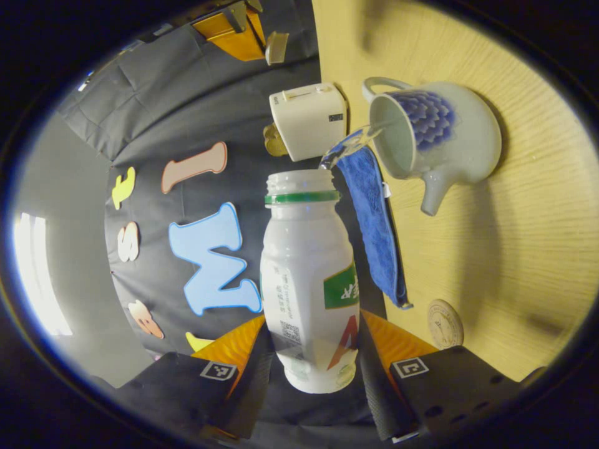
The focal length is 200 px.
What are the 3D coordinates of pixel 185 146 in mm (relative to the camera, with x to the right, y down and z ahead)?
(-488, -372, 686)

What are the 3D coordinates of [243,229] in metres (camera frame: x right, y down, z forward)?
(-0.173, 0.016, 0.602)

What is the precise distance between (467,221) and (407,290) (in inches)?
9.80

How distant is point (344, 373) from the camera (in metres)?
0.107

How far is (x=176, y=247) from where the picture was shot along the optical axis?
25.46 inches

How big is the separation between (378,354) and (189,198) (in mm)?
757

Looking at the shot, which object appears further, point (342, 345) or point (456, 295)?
point (456, 295)

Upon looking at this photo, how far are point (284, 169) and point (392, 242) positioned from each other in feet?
1.338

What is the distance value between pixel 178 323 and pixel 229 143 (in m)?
0.838

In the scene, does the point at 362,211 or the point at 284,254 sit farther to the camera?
the point at 362,211

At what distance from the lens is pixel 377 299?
0.524 metres

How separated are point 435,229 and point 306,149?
0.441 m

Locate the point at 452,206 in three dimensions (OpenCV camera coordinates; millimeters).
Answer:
(161, -23, 165)

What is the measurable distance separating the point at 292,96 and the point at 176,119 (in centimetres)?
71.1

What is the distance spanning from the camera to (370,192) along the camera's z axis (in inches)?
14.45

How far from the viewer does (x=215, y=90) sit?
2.255 ft

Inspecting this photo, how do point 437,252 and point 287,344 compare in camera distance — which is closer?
point 287,344

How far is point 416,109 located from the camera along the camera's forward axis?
80mm

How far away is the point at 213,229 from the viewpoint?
0.615 meters

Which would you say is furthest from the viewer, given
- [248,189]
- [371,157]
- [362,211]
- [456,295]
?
[248,189]

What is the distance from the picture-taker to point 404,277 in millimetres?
342

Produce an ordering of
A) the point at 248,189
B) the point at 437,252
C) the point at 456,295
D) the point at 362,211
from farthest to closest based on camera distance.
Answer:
the point at 248,189 > the point at 362,211 > the point at 437,252 > the point at 456,295

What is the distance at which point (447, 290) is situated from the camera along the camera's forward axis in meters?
0.192
